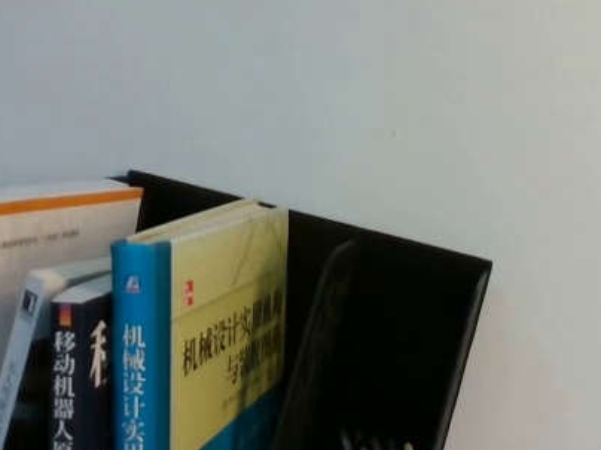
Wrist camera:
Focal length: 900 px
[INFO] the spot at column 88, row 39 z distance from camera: 0.638 m
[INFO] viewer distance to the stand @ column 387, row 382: 0.592 m
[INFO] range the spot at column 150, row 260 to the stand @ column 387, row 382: 0.240 m
